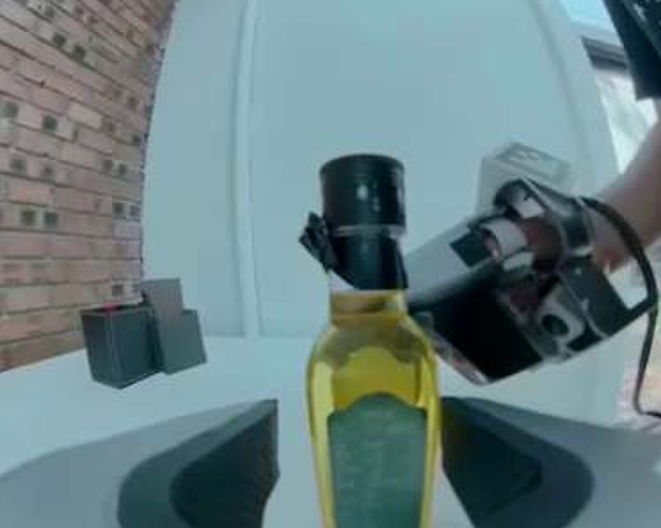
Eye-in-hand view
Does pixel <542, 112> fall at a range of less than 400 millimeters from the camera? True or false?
False
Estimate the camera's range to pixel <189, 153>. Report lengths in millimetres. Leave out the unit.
725
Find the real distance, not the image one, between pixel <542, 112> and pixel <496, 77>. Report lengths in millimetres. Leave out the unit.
156
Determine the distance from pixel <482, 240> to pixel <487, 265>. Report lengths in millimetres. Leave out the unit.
15
